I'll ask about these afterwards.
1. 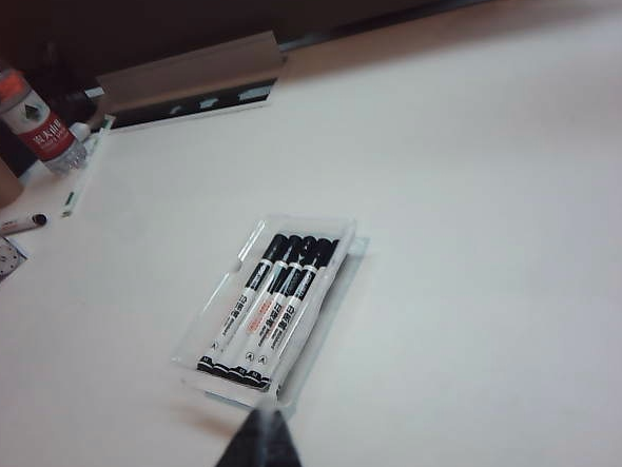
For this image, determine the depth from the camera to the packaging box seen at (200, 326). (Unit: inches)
17.1 inches.
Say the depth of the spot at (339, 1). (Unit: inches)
27.3 inches.
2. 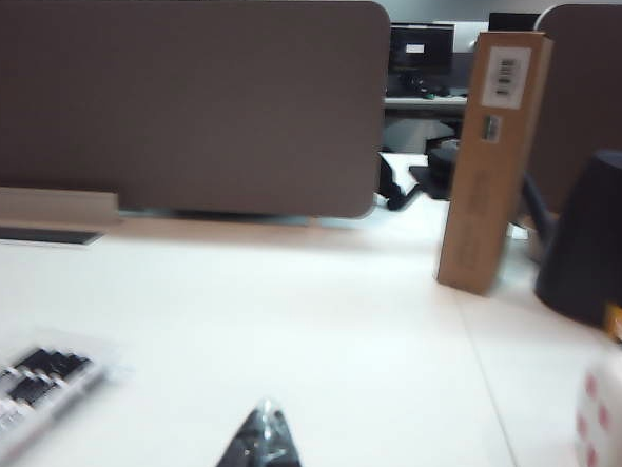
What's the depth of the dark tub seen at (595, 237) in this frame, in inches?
20.3 inches.
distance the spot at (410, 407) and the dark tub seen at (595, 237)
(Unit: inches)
11.4 inches.
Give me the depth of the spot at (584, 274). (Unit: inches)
20.9 inches.
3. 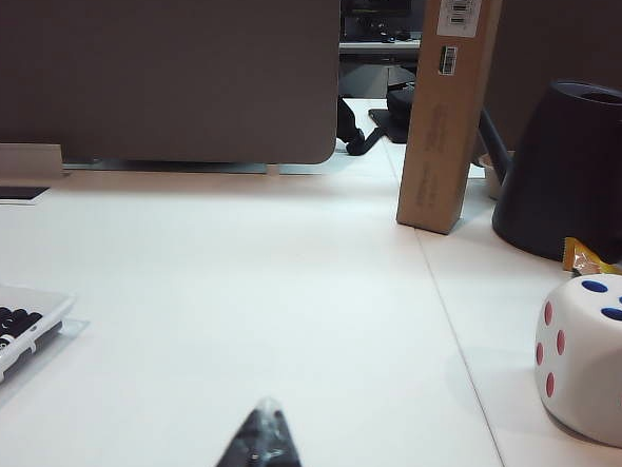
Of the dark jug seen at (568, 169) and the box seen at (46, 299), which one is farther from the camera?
The dark jug.
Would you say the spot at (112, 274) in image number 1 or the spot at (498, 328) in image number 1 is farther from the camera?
The spot at (112, 274) in image number 1.
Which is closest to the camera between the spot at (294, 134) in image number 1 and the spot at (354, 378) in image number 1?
The spot at (354, 378) in image number 1.
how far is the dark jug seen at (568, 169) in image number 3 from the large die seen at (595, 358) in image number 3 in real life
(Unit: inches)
11.2 inches.
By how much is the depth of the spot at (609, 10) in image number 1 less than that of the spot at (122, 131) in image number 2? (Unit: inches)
8.7 inches.
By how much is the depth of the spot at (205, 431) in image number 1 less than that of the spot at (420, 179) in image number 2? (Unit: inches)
29.1 inches.
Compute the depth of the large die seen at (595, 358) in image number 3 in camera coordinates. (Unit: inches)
11.2 inches.
